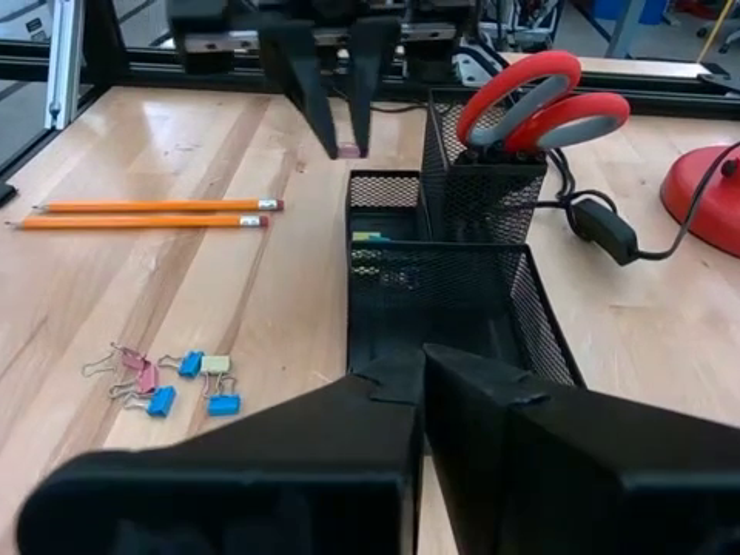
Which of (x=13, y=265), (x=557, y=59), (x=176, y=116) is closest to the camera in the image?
(x=557, y=59)

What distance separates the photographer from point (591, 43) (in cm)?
304.9

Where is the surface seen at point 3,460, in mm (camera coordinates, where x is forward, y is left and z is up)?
(235, 174, -87)

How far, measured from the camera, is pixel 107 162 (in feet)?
1.438

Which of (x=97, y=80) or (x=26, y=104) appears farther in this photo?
(x=26, y=104)

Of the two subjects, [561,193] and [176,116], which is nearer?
[561,193]

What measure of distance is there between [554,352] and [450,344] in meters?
0.060

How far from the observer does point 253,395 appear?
266 mm

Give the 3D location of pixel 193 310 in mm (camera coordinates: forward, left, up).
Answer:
(311, 110, -21)

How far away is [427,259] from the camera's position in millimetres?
284

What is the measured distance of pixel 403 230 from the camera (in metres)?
0.372

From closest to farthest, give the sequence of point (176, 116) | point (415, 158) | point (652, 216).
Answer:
point (652, 216) → point (415, 158) → point (176, 116)

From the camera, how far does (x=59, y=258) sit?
0.344m

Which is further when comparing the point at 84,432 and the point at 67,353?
the point at 67,353

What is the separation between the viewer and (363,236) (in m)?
0.365

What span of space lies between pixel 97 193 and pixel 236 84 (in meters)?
0.224

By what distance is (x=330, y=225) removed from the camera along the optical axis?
14.97 inches

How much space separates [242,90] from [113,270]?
30.2cm

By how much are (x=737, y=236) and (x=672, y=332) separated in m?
0.114

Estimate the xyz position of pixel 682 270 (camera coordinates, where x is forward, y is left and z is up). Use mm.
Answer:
(354, -225, 5)

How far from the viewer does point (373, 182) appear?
0.370m

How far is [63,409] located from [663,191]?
461mm

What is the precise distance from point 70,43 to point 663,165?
23.02 inches
